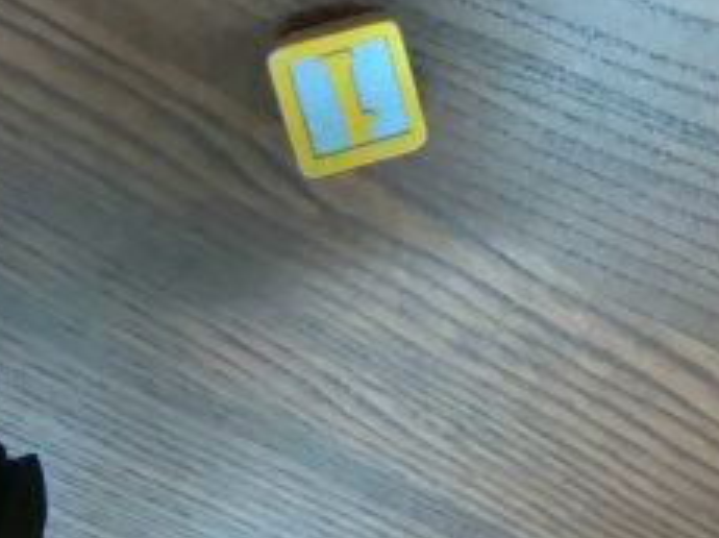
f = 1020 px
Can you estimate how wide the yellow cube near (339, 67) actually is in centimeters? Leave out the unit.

3.0

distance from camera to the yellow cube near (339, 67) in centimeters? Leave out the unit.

22.4

